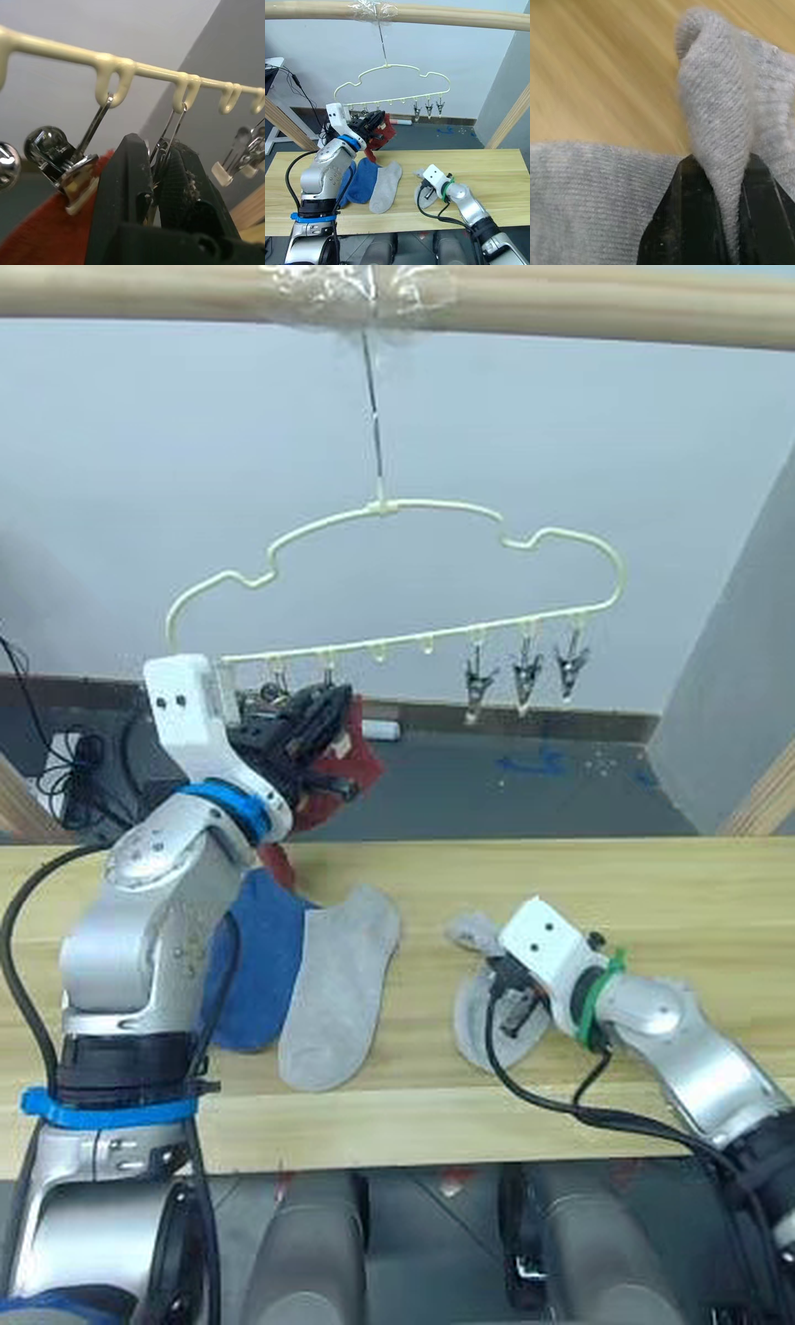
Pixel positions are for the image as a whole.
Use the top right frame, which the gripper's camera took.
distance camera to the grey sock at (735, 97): 8 centimetres.
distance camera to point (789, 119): 11 centimetres.
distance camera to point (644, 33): 15 centimetres.
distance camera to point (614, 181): 9 centimetres.
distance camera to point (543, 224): 9 centimetres.
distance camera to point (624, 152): 10 centimetres.
